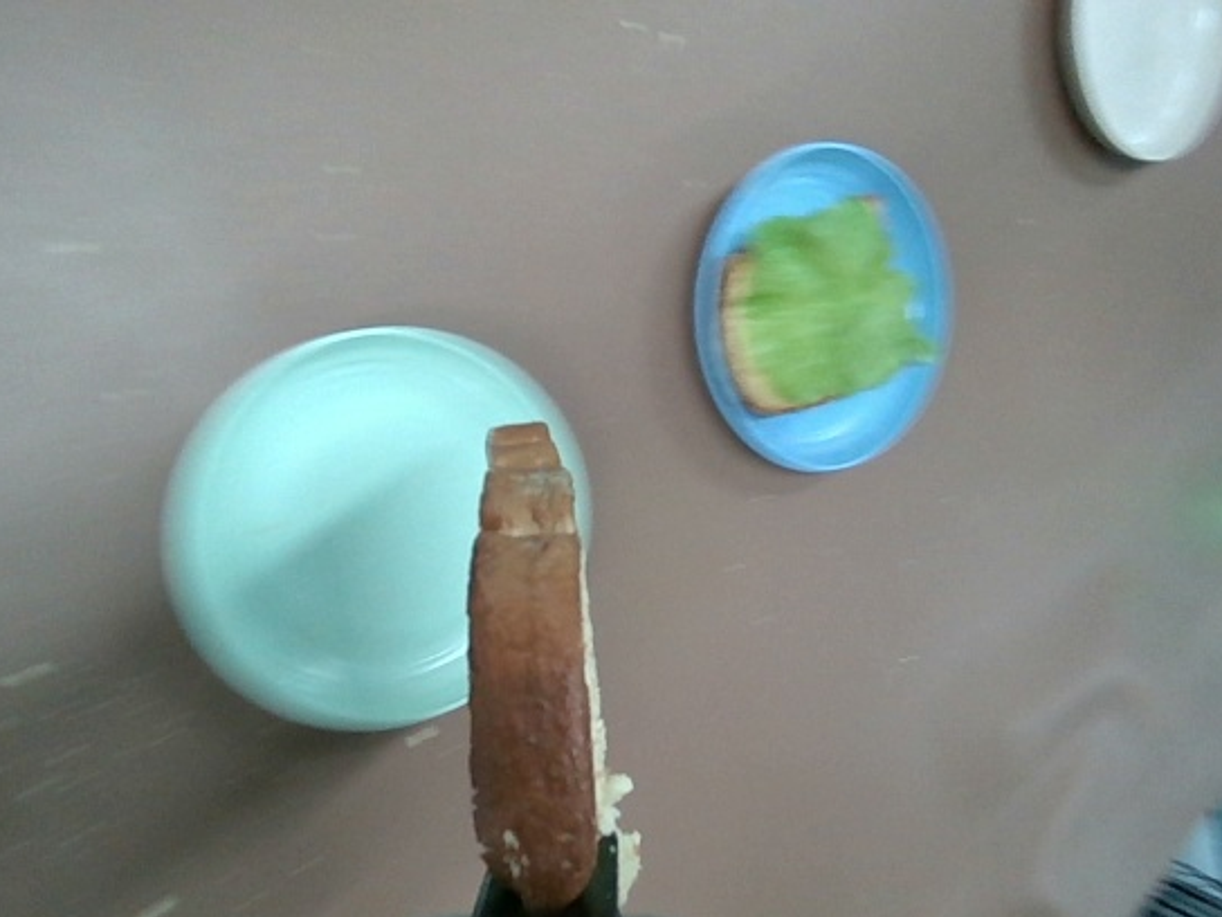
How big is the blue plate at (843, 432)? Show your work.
True span ≈ 19.7 cm
Opposite edges: (823, 144), (823, 470)
Apparent span = 470 − 144 = 326 px
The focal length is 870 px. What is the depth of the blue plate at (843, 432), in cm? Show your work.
Distance = focal length × true span / apparent span = 870 × 19.7 / 326 = 52.6 cm
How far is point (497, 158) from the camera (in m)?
0.453
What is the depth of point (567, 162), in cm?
47.0
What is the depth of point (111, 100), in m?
0.374
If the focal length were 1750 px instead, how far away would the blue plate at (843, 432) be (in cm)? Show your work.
Distance = focal length × true span / apparent span = 1750 × 19.7 / 326 = 105.8 cm
